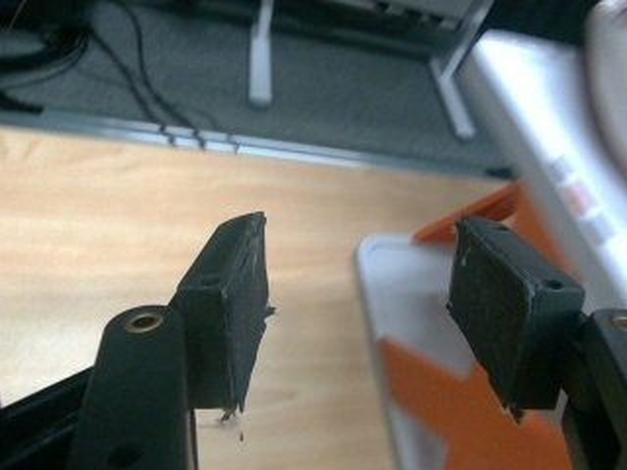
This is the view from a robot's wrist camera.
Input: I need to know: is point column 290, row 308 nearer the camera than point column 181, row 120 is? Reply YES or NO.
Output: YES
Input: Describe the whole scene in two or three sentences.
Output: Two dark gripper fingers with worn edges reach over a light wooden surface. A flat white and orange item lies on the right, next to a larger white object that is out of focus. Beyond the surface's edge are dark cables and grey metal legs on a dark grey floor.
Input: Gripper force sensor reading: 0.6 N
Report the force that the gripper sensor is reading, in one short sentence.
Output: The gripper force sensor reads 0.6 N.
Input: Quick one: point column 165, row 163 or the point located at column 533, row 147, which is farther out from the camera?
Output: point column 165, row 163
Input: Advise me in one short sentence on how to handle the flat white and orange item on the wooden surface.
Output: Grip it gently by an edge and lift it slowly, so it doesn't bend or knock whatever is beside it.
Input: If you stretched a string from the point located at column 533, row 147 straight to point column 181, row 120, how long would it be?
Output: ~120.1 cm
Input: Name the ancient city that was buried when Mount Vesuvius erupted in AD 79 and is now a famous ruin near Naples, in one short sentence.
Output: The city was Pompeii.
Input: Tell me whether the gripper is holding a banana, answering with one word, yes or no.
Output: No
